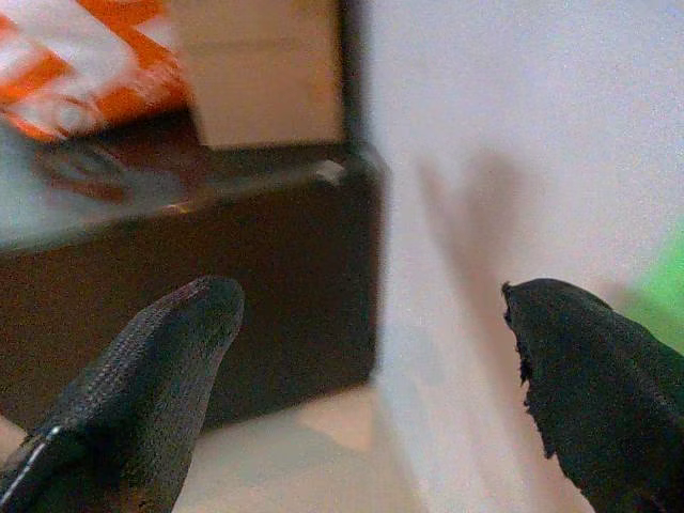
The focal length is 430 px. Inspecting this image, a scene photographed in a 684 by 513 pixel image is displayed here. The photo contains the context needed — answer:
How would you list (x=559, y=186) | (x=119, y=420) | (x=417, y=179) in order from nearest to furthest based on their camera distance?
1. (x=119, y=420)
2. (x=559, y=186)
3. (x=417, y=179)

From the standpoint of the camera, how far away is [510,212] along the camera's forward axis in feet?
0.944

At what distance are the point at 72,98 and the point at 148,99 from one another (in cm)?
8.9

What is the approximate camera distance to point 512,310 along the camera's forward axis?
4.01 inches

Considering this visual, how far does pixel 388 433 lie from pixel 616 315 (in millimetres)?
841

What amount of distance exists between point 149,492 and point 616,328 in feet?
0.260

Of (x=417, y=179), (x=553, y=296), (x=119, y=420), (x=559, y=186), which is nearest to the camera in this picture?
(x=119, y=420)

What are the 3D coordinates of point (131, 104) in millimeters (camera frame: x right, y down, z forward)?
(-280, -200, 578)

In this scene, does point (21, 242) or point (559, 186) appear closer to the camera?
point (559, 186)

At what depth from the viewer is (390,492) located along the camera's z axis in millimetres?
795

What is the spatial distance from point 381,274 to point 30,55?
0.519 m

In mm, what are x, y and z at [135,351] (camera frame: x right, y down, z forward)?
(-31, 15, 66)

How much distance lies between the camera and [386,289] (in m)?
0.656

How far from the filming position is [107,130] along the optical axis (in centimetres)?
59.9

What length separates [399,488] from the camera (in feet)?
2.612

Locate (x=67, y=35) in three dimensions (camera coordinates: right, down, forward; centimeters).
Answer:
(-31.8, -25.3, 50.2)

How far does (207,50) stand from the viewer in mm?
450

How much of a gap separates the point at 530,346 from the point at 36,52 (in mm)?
626

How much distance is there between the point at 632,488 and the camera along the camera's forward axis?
65mm

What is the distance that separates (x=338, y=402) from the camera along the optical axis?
892mm

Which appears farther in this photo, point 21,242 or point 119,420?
point 21,242

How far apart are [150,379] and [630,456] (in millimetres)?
73

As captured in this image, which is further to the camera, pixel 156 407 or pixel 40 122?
pixel 40 122
